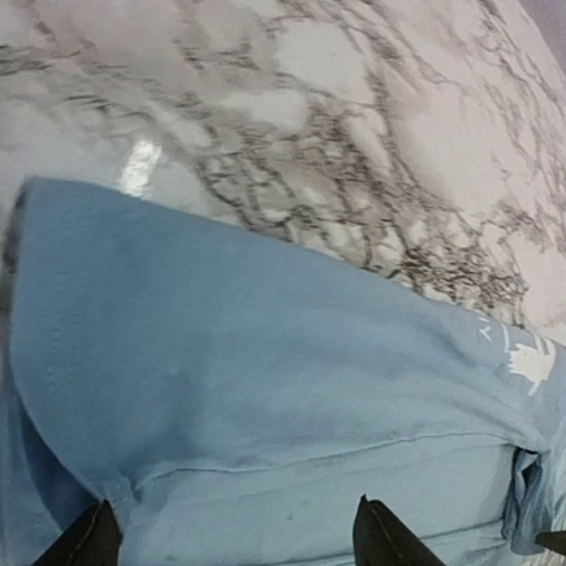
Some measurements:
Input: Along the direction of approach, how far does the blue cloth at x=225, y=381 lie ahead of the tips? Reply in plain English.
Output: In the pointing direction, the distance still to close between the jaws and the blue cloth at x=225, y=381 is 0.067 m.
